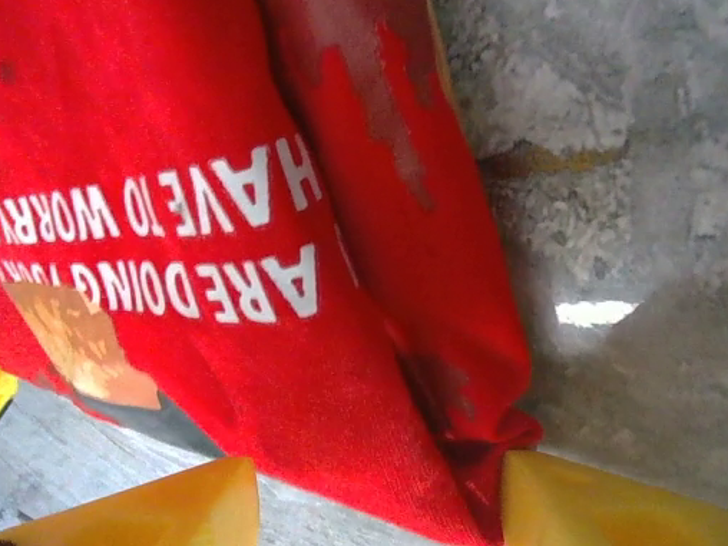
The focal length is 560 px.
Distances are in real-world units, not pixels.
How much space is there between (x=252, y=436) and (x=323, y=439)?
0.015 m

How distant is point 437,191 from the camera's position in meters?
0.070

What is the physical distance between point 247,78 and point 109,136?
0.097 feet

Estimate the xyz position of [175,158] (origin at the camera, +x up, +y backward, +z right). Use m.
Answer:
(0.016, -0.076, -0.026)

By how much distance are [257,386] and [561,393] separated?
4.9 centimetres

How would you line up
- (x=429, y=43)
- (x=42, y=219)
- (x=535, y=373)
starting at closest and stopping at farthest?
1. (x=429, y=43)
2. (x=535, y=373)
3. (x=42, y=219)

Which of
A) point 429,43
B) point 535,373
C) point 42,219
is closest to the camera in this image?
point 429,43

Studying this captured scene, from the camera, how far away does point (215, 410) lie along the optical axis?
104 millimetres

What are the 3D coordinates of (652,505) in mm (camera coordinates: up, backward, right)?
(-30, -71, 37)

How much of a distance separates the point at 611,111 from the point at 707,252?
0.021m

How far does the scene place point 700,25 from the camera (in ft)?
0.182

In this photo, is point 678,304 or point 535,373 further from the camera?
point 535,373

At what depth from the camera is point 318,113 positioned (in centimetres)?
7.1

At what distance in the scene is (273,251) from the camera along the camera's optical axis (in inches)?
3.01

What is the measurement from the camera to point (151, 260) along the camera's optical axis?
3.67 inches

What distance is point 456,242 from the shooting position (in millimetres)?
73

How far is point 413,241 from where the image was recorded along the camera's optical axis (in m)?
0.074

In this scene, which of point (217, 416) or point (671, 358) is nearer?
point (671, 358)

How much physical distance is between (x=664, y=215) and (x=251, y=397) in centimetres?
6.7

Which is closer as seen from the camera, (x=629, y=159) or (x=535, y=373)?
(x=629, y=159)

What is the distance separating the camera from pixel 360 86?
0.067 meters

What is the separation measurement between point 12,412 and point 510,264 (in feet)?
1.314

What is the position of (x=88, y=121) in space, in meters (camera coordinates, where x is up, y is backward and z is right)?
(0.024, -0.088, -0.043)
